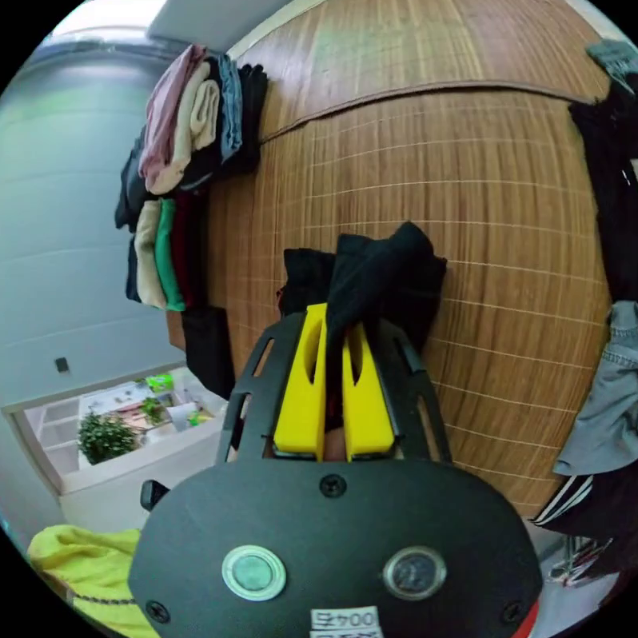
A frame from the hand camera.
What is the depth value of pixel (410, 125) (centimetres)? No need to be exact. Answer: Around 22 centimetres.
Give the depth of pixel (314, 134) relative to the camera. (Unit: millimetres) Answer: Its depth is about 322 millimetres.
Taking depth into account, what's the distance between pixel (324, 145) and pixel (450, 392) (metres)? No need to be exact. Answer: I'd say 0.44 metres.
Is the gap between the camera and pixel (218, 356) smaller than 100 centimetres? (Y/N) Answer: Y
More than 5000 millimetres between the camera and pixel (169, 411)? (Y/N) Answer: N
